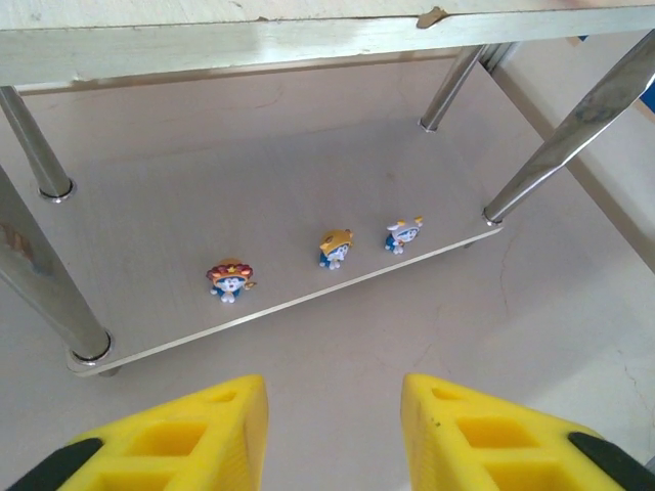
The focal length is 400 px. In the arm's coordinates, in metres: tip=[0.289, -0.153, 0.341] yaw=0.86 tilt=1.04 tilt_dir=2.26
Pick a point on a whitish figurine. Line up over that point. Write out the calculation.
Whitish figurine: pixel (338, 240)
Going straight down, the gripper lands at: (235, 473)
Error right in the image ~ 0.067 m
Error up in the image ~ 0.191 m
Image right, in the arm's axes = (cos(yaw), sin(yaw)) = (cos(0.86), sin(0.86)) = (0.652, 0.758)
Image up, in the arm's axes = (-sin(yaw), cos(yaw)) = (-0.758, 0.652)
Move = error right * image right + error up * image up = 0.067 * (0.652, 0.758) + 0.191 * (-0.758, 0.652) = (-0.101, 0.175) m
New position = tip + move = (0.289, -0.153) + (-0.101, 0.175) = (0.188, 0.022) m
Distance to move = sqrt((-0.101)**2 + 0.175**2) = 0.202 m
Lined up to begin with (within 0.02 m)? 0.202 >= 0.02, so no
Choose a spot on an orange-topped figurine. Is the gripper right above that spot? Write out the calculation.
Orange-topped figurine: pixel (230, 275)
Going straight down, the gripper lands at: (235, 473)
Error right in the image ~ -0.027 m
Error up in the image ~ 0.140 m
Image right, in the arm's axes = (cos(yaw), sin(yaw)) = (cos(0.86), sin(0.86)) = (0.652, 0.758)
Image up, in the arm's axes = (-sin(yaw), cos(yaw)) = (-0.758, 0.652)
Move = error right * image right + error up * image up = -0.027 * (0.652, 0.758) + 0.140 * (-0.758, 0.652) = (-0.124, 0.071) m
New position = tip + move = (0.289, -0.153) + (-0.124, 0.071) = (0.165, -0.082) m
Distance to move = sqrt((-0.124)**2 + 0.071**2) = 0.143 m
Lined up (within 0.02 m)? 0.143 >= 0.02, so no
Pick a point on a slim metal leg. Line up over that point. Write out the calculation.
Slim metal leg: pixel (628, 79)
Going straight down, the gripper lands at: (235, 473)
Error right in the image ~ 0.282 m
Error up in the image ~ 0.285 m
Image right, in the arm's axes = (cos(yaw), sin(yaw)) = (cos(0.86), sin(0.86)) = (0.652, 0.758)
Image up, in the arm's axes = (-sin(yaw), cos(yaw)) = (-0.758, 0.652)
Move = error right * image right + error up * image up = 0.282 * (0.652, 0.758) + 0.285 * (-0.758, 0.652) = (-0.032, 0.400) m
New position = tip + move = (0.289, -0.153) + (-0.032, 0.400) = (0.257, 0.247) m
Distance to move = sqrt((-0.032)**2 + 0.400**2) = 0.401 m
Lined up to begin with (within 0.02 m)? 0.401 >= 0.02, so no
